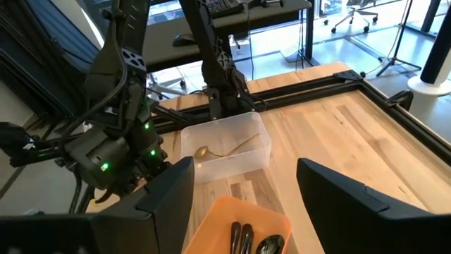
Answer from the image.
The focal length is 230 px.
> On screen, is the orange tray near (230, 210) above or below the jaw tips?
below
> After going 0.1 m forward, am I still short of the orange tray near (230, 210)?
yes
